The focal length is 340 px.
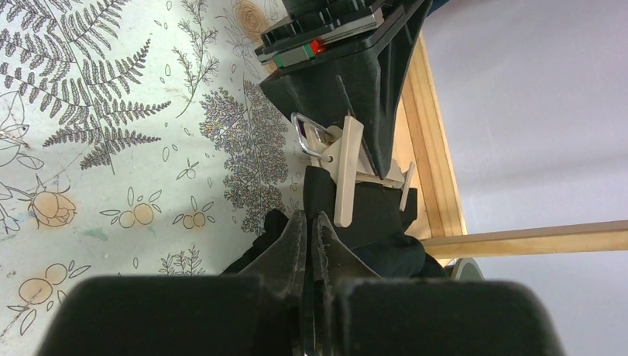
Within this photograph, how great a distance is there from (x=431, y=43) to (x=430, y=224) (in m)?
0.32

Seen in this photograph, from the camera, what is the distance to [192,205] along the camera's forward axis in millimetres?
224

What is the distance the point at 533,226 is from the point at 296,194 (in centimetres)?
45.8

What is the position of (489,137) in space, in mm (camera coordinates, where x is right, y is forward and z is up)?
(292, 556, 67)

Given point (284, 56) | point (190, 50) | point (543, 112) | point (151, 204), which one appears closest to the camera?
point (284, 56)

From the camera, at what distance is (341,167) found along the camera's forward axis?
0.555 ft

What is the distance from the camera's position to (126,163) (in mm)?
197

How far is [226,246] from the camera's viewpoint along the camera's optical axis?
238 mm

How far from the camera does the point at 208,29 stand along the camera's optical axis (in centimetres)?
26.2

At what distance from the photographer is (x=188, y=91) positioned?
238 mm

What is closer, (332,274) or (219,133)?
(332,274)

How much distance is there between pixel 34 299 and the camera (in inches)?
6.07

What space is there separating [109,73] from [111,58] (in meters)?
0.01

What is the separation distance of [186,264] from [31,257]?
0.08 metres

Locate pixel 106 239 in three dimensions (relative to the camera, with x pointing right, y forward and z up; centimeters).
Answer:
(-11.4, 18.1, -3.3)

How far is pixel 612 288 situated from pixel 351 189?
574 mm

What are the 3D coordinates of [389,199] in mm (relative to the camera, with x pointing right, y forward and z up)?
(58, 256, -16)

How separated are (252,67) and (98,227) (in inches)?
6.94

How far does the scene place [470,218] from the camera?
60.8cm

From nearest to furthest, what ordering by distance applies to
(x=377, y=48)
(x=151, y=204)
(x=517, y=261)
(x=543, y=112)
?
1. (x=377, y=48)
2. (x=151, y=204)
3. (x=543, y=112)
4. (x=517, y=261)

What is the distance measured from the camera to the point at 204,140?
240 mm

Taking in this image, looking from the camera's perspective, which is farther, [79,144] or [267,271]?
[79,144]

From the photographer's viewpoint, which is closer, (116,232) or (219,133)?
(116,232)
